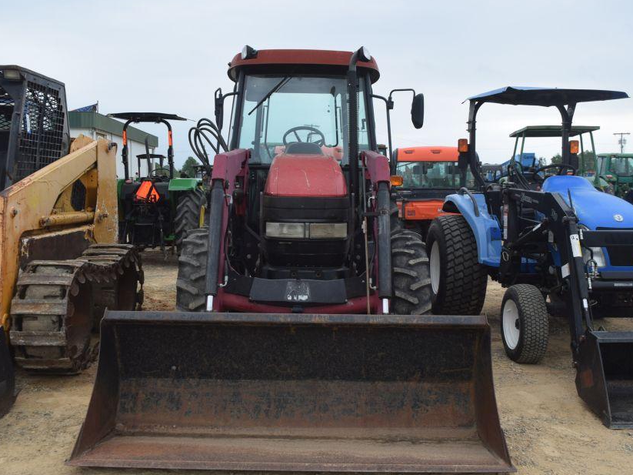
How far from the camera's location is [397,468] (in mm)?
2974

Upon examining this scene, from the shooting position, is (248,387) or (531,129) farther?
(531,129)

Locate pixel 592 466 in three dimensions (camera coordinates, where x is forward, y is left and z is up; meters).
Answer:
(3.26, -1.46, -1.21)

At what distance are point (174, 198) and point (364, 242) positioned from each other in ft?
21.5

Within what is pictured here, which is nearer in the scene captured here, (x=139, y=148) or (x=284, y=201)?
(x=284, y=201)

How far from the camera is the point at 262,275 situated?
4491mm

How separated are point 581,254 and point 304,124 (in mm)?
2372

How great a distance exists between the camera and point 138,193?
32.6 feet

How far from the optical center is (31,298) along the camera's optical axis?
4.07 metres

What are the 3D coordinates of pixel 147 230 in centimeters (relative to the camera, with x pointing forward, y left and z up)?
(1031, 283, 12)

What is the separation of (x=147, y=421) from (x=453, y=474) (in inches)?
65.5

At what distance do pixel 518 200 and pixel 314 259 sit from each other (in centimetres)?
220

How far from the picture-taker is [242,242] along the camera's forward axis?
188 inches

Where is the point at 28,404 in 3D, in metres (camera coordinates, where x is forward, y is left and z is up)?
(4.06, 1.89, -1.10)

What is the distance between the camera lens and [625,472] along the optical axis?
3185mm

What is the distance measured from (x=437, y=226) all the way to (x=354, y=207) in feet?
6.54

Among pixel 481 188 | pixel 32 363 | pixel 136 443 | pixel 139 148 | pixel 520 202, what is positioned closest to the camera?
pixel 136 443

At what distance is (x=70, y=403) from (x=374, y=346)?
211 centimetres

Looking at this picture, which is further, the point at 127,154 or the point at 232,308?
the point at 127,154

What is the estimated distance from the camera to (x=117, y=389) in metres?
3.48

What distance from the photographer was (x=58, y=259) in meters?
4.81

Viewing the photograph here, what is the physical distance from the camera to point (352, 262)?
459 centimetres

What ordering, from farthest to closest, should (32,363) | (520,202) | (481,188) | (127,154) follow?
(127,154) → (481,188) → (520,202) → (32,363)
